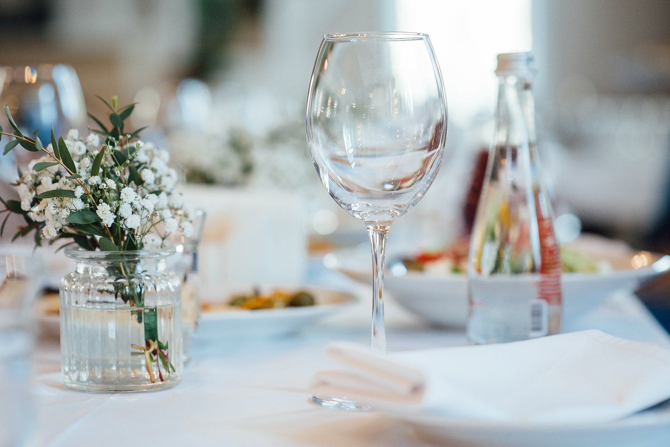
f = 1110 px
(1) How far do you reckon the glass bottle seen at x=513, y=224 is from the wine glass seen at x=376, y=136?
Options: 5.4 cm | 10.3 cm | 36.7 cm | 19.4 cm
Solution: 19.4 cm
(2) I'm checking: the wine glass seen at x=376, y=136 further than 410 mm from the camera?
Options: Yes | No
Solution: Yes
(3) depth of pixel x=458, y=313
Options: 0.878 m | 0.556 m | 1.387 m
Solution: 0.878 m
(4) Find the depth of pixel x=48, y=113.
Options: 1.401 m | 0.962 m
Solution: 0.962 m
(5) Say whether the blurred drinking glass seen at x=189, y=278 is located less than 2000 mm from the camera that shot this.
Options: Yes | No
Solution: Yes
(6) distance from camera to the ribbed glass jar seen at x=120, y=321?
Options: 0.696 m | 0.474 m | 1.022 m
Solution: 0.696 m
